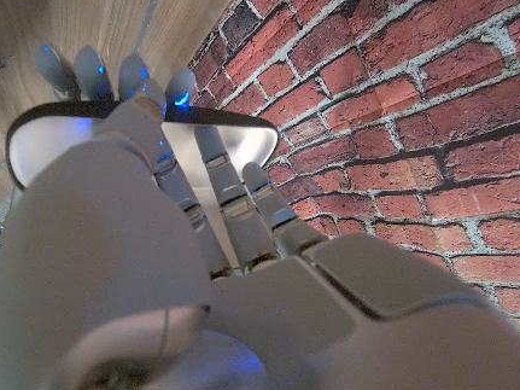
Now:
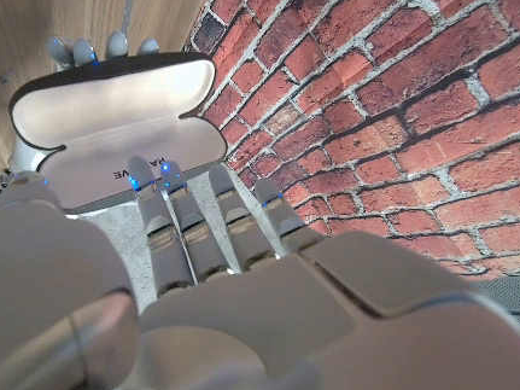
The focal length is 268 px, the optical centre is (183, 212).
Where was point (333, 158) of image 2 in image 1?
[353, 183]
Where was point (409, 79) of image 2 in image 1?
[460, 120]
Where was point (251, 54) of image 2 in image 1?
[284, 56]
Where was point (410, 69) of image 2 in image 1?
[464, 110]
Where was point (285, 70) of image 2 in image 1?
[319, 81]
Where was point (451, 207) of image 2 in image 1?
[472, 259]
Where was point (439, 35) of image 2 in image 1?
[508, 80]
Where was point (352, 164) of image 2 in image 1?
[373, 194]
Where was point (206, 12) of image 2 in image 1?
[242, 0]
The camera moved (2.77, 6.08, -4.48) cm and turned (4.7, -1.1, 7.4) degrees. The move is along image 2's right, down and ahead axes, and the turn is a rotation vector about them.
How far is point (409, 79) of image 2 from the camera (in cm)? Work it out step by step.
Same point in image 1: (460, 120)
Lens distortion: small, but non-square pixels can throw off triangulation
Depth by eye ~ 45.7 cm
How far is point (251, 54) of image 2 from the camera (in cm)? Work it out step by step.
Same point in image 1: (284, 56)
Lens distortion: small, but non-square pixels can throw off triangulation
Depth by eye ~ 63.7 cm
